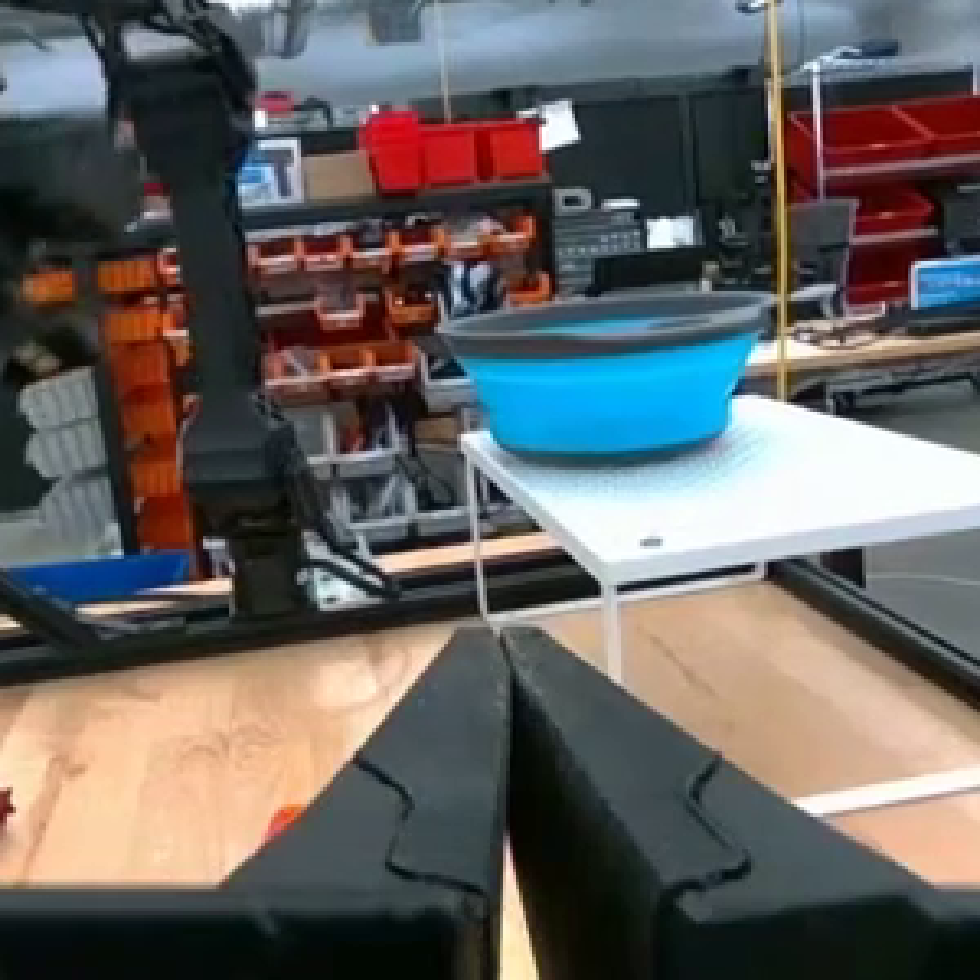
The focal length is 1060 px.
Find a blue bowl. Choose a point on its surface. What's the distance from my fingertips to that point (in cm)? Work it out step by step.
Where the fingertips would meet: pixel (492, 670), depth: about 10.9 cm
Blue bowl: pixel (605, 374), depth: about 55.1 cm
Forward = object depth - fingertip depth = 55.1 - 10.9 = 44.2 cm
Right of the fingertips: about 10.2 cm
Down from the fingertips: about -7.9 cm
Total distance = sqrt(forward^2 + right^2 + down^2) = sqrt(44.2^2 + 10.2^2 + (-7.9)^2) = 46.0 cm
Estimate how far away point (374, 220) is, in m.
2.290
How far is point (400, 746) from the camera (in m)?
0.077
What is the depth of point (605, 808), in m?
0.068
